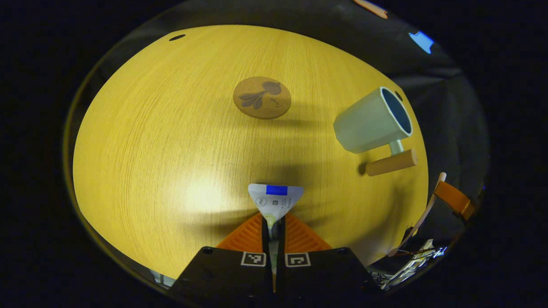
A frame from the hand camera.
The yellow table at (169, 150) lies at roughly 0.148 metres from the camera.
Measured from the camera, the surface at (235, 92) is 0.189 metres away.
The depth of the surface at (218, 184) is 0.154 metres.
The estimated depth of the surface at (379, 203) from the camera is 0.208 metres.
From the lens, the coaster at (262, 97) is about 0.196 metres away.
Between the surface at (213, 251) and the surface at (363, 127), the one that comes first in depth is the surface at (213, 251).
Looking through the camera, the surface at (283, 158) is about 0.183 metres away.
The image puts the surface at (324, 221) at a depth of 0.173 metres.
